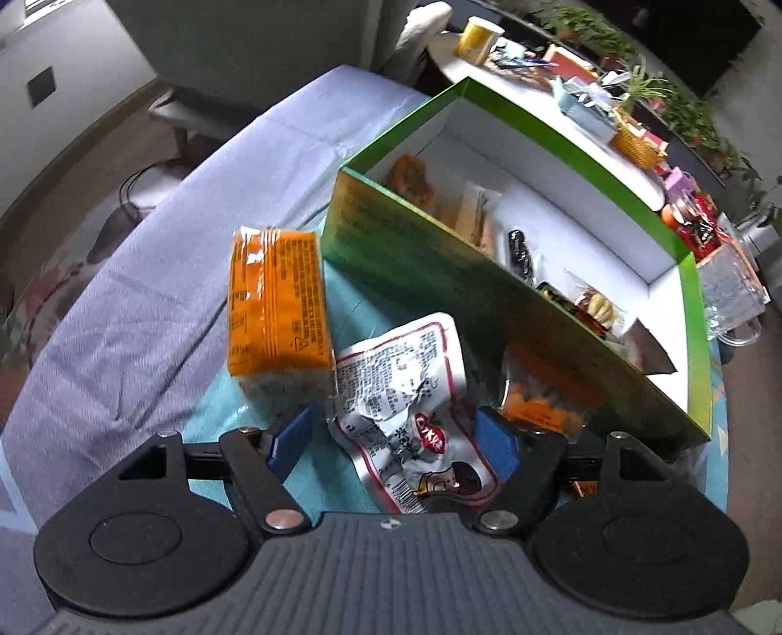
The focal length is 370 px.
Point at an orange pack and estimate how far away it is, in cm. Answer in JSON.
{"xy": [275, 303], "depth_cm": 15.5}
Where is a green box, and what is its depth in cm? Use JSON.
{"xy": [420, 254], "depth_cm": 17.6}
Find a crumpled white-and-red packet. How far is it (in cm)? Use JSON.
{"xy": [405, 385], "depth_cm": 15.0}
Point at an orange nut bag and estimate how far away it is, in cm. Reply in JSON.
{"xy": [543, 400], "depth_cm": 17.5}
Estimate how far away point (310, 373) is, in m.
0.152
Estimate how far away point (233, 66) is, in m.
0.532
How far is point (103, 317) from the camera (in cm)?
15.5
